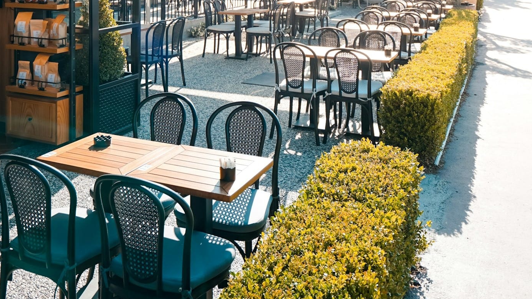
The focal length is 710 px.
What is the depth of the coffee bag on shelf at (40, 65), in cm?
754.7
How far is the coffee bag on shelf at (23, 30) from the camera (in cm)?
744.1
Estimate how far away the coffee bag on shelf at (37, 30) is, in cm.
738.3
